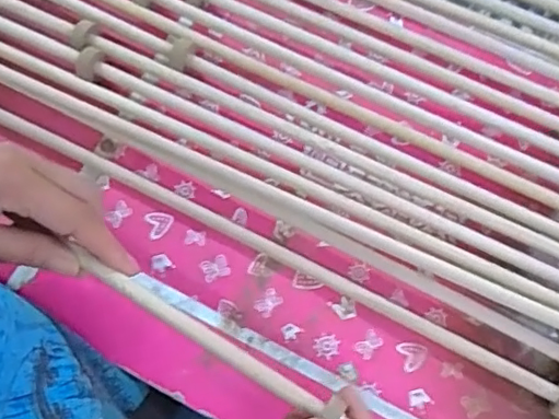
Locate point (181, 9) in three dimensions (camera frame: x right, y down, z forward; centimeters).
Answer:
(-7.6, -15.4, 48.3)

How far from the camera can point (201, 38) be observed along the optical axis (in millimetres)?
473

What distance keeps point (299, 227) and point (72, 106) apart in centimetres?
18.8

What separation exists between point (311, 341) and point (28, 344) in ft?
0.625

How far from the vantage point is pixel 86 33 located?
18.41 inches

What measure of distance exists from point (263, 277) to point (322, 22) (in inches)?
7.98

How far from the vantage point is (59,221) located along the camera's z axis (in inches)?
13.58

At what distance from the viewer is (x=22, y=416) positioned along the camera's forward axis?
29.0 cm

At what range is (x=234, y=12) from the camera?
48.3 cm

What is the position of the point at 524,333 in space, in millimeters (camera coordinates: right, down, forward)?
(165, 83, 411)

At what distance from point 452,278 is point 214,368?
0.559 feet

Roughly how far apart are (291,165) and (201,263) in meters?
0.096

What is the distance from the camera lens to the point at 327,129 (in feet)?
1.513

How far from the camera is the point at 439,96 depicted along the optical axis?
466mm

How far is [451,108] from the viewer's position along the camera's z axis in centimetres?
46.4

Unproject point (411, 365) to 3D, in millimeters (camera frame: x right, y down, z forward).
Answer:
(90, 107, 418)

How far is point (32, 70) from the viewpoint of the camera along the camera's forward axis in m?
0.468
